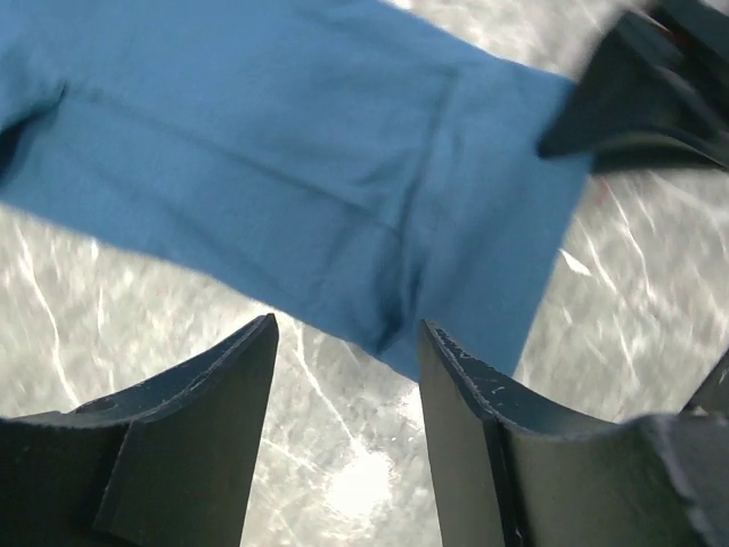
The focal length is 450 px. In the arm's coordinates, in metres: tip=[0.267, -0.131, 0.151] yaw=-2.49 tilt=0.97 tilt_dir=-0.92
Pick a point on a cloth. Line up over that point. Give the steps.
Cloth: pixel (327, 156)
Spot straight below the gripper: (354, 322)
Error right in the picture ≈ -0.018 m
Error up in the picture ≈ 0.107 m
Picture right, in the arm's axes = (cos(yaw), sin(yaw)) = (cos(-2.49), sin(-2.49)) = (-0.795, -0.606)
Picture up, in the arm's axes = (-sin(yaw), cos(yaw)) = (0.606, -0.795)
Move = error right × picture right + error up × picture up = -0.018 × (-0.795, -0.606) + 0.107 × (0.606, -0.795) = (0.079, -0.074) m
Target = tip + move = (0.267, -0.131) + (0.079, -0.074) = (0.346, -0.205) m
Length of the move = √(0.079² + (-0.074)²) = 0.108 m
Lined up to begin with (within 0.02 m)? 0.108 ≥ 0.02, so no
